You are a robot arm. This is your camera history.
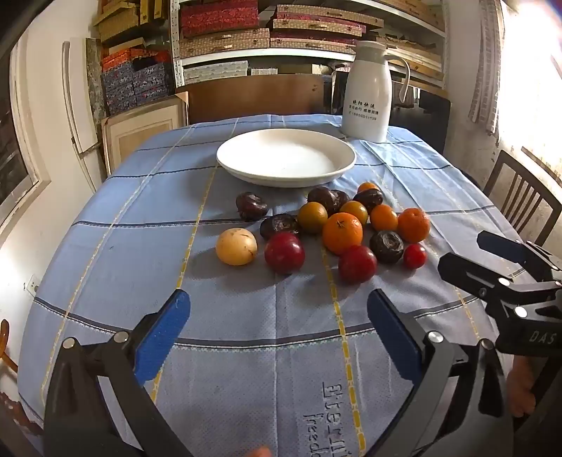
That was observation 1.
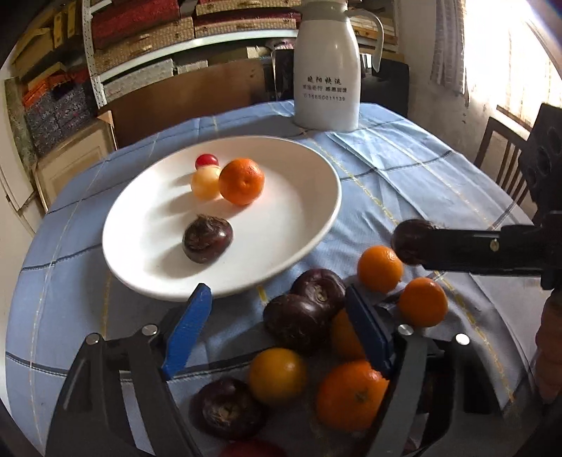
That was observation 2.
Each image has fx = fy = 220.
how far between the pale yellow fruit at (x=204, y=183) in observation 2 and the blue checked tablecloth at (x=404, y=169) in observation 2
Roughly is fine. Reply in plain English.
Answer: About 29 cm.
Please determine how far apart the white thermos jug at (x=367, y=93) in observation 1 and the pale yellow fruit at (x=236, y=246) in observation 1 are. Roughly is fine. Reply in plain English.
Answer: Somewhere around 52 cm.
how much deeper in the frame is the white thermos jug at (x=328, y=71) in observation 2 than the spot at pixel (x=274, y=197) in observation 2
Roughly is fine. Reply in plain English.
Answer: Looks like 6 cm.
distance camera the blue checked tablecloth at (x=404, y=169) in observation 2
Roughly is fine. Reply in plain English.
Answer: Around 28 cm.
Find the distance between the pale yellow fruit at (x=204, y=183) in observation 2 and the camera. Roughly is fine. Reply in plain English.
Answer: Close to 22 cm.
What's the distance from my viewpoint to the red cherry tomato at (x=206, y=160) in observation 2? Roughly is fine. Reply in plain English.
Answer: Estimated at 27 cm.
